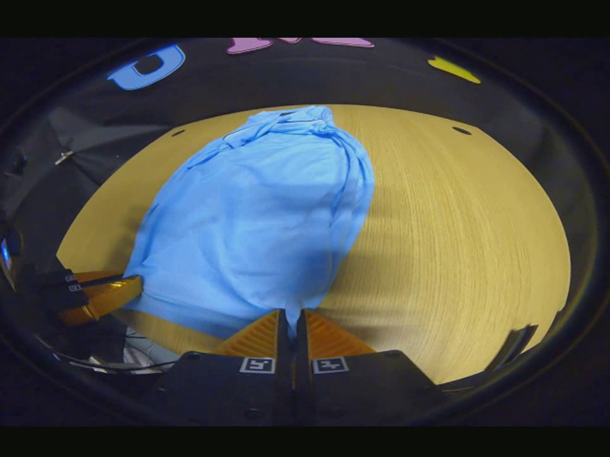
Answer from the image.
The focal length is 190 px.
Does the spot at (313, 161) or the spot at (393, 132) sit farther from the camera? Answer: the spot at (393, 132)
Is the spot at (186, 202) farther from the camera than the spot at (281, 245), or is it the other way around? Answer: the spot at (186, 202)
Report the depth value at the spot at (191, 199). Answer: 232mm
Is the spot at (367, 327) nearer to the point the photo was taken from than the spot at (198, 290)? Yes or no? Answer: yes
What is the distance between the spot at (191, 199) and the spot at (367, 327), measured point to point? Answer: 272mm
